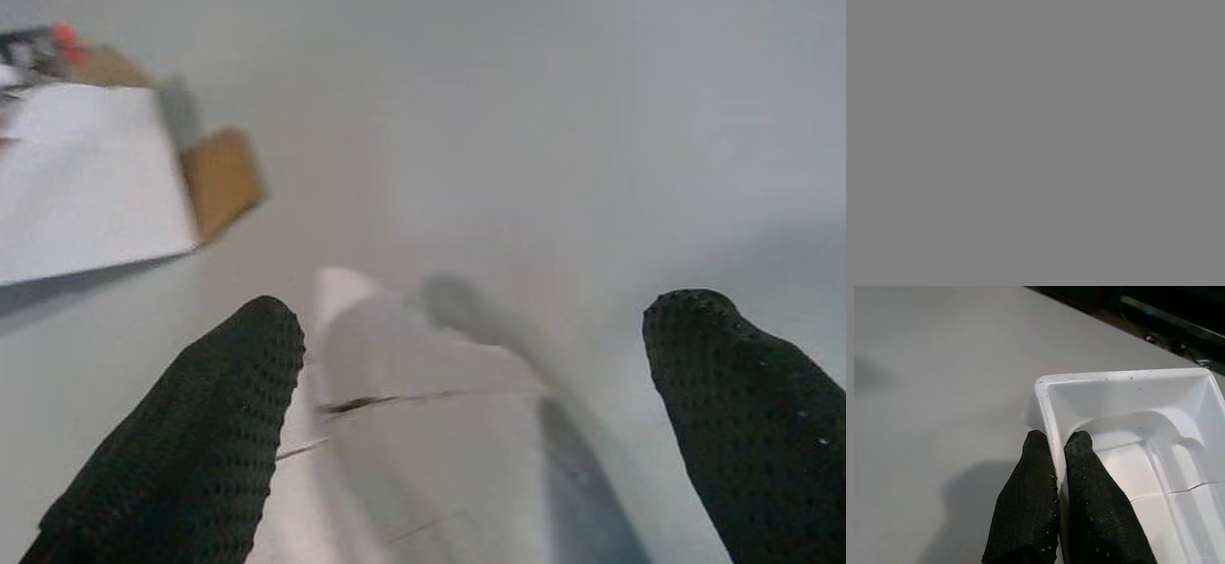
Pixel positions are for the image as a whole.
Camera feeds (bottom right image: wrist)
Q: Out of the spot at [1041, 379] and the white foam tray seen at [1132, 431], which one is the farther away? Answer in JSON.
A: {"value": "white foam tray seen at [1132, 431]"}
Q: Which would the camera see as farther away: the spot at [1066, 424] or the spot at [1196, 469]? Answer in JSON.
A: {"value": "spot at [1196, 469]"}
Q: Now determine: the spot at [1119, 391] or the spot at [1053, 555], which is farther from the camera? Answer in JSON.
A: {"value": "spot at [1119, 391]"}
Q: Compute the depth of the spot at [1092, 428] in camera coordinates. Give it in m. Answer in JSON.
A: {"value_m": 0.115}
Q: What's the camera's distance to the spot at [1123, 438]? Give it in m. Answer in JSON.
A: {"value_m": 0.130}
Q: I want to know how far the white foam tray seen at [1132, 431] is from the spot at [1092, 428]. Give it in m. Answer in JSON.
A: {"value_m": 0.029}
